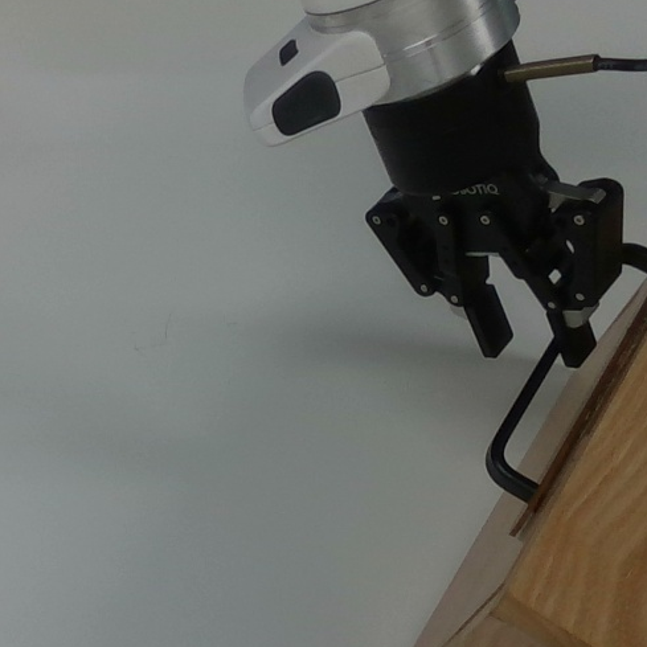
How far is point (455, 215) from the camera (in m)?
0.597
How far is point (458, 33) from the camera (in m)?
0.510
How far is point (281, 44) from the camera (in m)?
0.570
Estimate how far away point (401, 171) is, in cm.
56.8
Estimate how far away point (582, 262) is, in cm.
56.3
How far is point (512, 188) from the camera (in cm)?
56.3
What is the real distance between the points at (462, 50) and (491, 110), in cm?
3.6
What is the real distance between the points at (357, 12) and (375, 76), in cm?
2.9
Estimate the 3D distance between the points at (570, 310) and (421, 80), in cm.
15.4
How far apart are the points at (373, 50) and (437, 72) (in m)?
0.030
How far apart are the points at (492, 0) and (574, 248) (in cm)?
12.4
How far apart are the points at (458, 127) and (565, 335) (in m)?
0.136
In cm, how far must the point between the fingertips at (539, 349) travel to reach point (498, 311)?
3.1
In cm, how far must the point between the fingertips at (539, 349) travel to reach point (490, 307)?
3.5
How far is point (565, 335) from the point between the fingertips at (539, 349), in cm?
3.8
